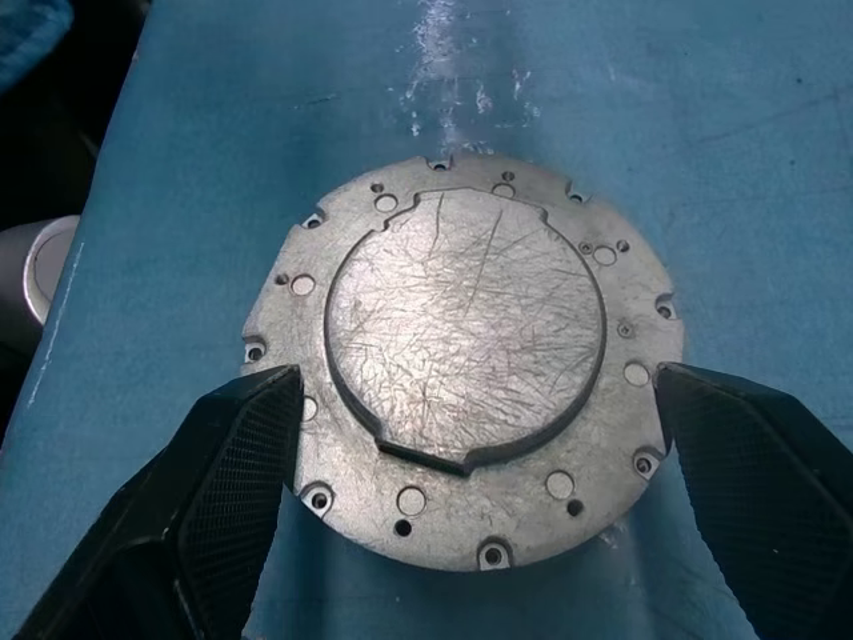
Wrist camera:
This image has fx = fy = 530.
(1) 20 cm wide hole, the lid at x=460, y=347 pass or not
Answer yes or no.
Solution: yes
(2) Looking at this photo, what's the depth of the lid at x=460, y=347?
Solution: 10.0 cm
